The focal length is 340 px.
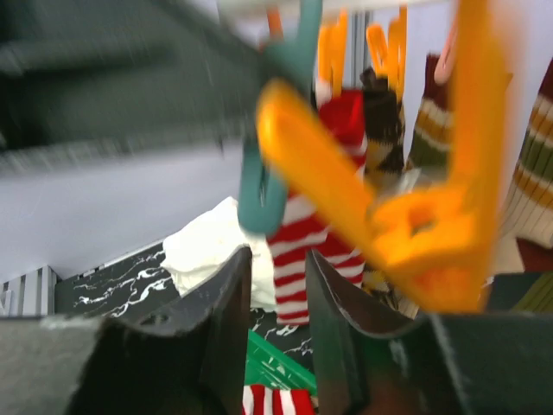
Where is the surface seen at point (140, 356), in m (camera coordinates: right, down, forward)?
(-0.016, 0.017, 0.039)

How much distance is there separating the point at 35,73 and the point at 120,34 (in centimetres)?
2.3

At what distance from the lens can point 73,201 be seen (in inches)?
23.53

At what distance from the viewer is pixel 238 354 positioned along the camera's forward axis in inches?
3.75

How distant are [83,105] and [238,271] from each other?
64 millimetres

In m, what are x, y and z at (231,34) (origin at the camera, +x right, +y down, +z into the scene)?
(-0.011, -0.041, 0.078)

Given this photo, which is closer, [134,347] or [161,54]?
[134,347]

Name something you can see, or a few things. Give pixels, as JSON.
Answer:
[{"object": "orange clip", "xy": [415, 233]}]

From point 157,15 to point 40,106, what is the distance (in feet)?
0.122

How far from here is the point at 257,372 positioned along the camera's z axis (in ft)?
1.472

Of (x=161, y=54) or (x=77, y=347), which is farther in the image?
(x=161, y=54)

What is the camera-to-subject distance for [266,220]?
10.3 cm

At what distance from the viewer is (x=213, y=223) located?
0.541m

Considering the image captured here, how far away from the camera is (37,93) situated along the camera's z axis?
0.269 feet

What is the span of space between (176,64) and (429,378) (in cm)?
8.0

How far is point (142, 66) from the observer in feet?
0.263

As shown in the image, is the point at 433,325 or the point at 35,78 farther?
the point at 35,78

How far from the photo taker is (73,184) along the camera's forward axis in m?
0.582
